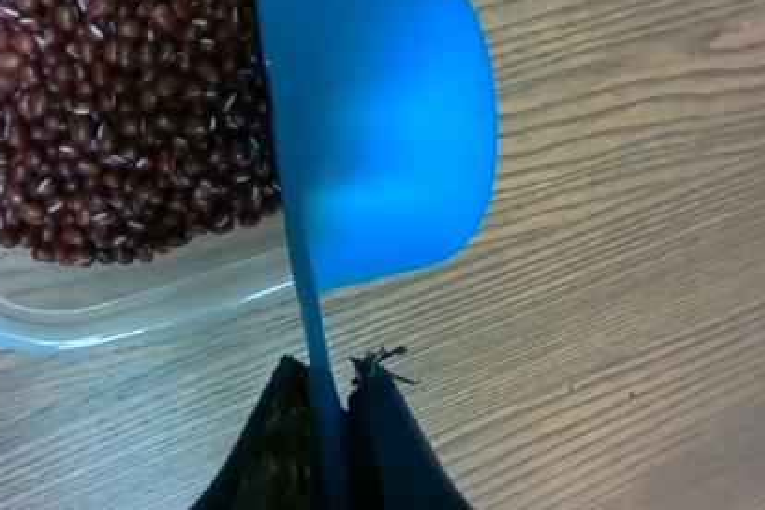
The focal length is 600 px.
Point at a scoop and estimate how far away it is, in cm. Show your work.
Location: (374, 41)
Endpoints: (283, 199), (494, 172)
Apparent span = sqrt((494 - 283)^2 + (199 - 172)^2) = 213 px
Real span ≈ 4.2 cm
Distance = focal length * real span / apparent span = 600 * 4.2 / 213 = 11.8 cm
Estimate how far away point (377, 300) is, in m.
0.275
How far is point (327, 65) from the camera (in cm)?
11.2
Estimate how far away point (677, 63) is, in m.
0.291
